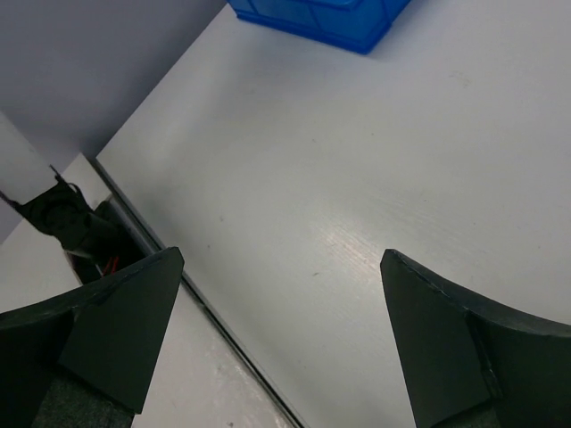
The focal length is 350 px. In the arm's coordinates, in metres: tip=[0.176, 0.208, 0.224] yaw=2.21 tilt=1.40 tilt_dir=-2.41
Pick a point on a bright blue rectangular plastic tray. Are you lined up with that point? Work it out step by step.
Bright blue rectangular plastic tray: at (348, 24)
Going straight down, the gripper lands at: (395, 333)
Offset right in the image ~ 0.003 m
Offset up in the image ~ 0.371 m
Image right, in the arm's axes = (cos(yaw), sin(yaw)) = (cos(2.21), sin(2.21)) = (-0.597, 0.803)
Image up, in the arm's axes = (-sin(yaw), cos(yaw)) = (-0.803, -0.597)
Move = offset right * image right + offset up * image up = 0.003 * (-0.597, 0.803) + 0.371 * (-0.803, -0.597) = (-0.300, -0.219) m
Goal = tip + move = (0.176, 0.208) + (-0.300, -0.219) = (-0.124, -0.011) m
Length of the move = sqrt((-0.300)**2 + (-0.219)**2) = 0.371 m
Lined up (within 0.02 m)? 0.371 >= 0.02, so no
